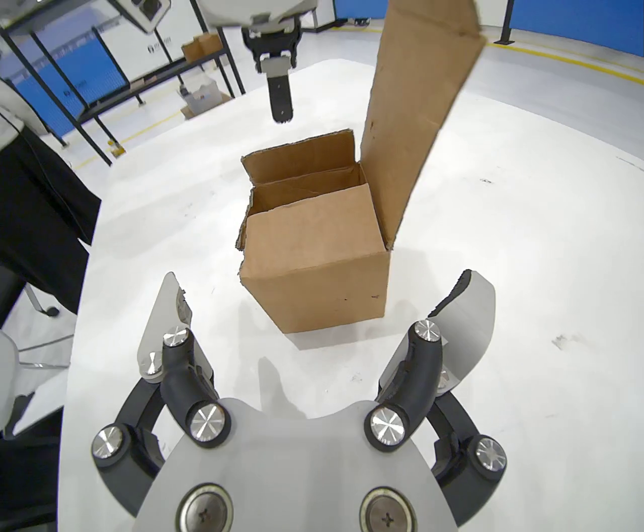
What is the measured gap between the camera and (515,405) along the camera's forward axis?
127 millimetres

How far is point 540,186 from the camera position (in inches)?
8.02

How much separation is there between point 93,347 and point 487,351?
337 millimetres

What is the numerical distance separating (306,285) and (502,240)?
0.175 m

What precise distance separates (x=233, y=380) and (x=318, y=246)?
0.413 ft

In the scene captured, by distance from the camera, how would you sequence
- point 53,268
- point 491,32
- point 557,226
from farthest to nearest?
point 491,32 > point 53,268 > point 557,226

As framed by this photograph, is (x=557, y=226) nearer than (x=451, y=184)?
Yes

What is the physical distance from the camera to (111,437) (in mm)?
66

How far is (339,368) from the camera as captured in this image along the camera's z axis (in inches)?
6.52

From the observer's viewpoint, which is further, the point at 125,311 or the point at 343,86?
the point at 343,86

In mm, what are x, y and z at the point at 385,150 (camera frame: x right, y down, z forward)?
(40, -55, 114)

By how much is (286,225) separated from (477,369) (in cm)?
14.8

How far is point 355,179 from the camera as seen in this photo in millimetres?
171

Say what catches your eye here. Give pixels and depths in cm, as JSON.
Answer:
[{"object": "carton", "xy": [317, 261], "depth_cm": 12.0}]

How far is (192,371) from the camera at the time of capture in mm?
77

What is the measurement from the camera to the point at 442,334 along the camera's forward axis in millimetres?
71

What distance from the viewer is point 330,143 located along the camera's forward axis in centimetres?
16.1

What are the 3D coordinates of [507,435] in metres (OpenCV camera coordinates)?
(0.113, 0.094, 0.120)
